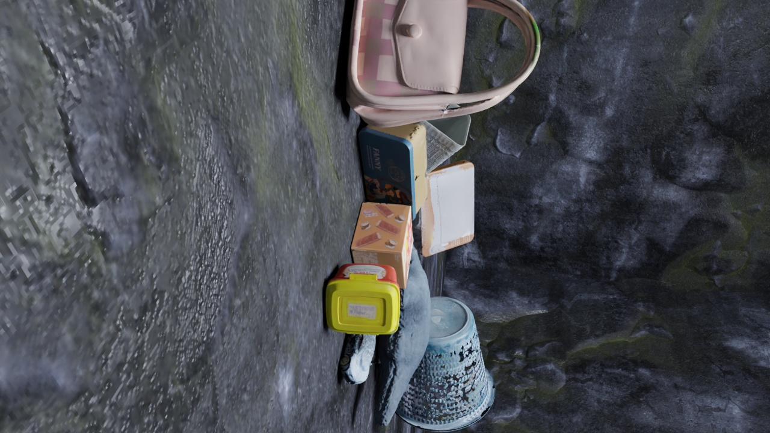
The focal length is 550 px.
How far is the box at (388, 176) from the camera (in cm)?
83.6
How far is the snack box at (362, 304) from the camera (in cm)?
70.4
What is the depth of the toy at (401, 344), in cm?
97.1
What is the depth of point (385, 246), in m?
0.810
